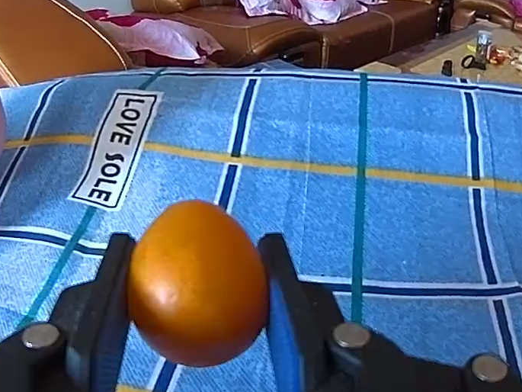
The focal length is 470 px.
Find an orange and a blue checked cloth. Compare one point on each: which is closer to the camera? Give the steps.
Orange: pixel (198, 281), depth ~ 9.5 cm
Blue checked cloth: pixel (447, 205), depth ~ 24.6 cm
Comparison: 9.5 < 24.6
Closer to the camera: orange
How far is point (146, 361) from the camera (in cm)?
18.4
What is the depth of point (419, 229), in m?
0.238
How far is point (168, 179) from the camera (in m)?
0.281
